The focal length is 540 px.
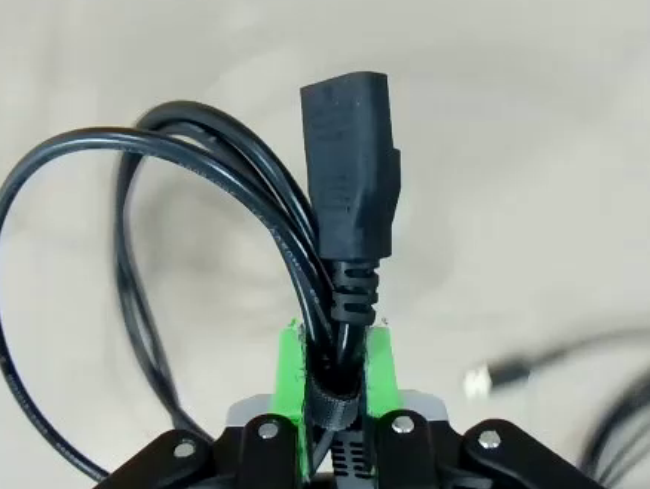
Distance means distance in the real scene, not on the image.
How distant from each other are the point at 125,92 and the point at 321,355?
17.5 cm

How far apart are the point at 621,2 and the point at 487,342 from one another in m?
0.186

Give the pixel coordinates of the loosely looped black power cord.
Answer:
(163,152)

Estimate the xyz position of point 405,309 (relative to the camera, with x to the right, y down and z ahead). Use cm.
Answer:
(4.1, 3.3, 27.1)

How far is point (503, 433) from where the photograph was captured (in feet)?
0.337

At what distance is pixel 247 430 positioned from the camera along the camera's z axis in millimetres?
108

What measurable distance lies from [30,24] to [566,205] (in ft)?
0.947

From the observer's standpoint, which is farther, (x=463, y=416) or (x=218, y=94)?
(x=463, y=416)

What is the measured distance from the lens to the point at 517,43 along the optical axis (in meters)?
0.223

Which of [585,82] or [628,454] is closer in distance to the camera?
[585,82]

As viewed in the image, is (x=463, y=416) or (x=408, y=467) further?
(x=463, y=416)

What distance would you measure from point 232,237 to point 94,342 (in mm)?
113

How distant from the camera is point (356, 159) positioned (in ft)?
0.400

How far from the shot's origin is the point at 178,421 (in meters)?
0.304

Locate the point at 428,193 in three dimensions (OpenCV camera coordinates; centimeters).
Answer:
(4.9, -2.4, 25.0)

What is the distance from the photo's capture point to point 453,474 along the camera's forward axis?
9.8 centimetres

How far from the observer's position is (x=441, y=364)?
280 mm

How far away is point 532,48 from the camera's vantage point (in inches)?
8.77
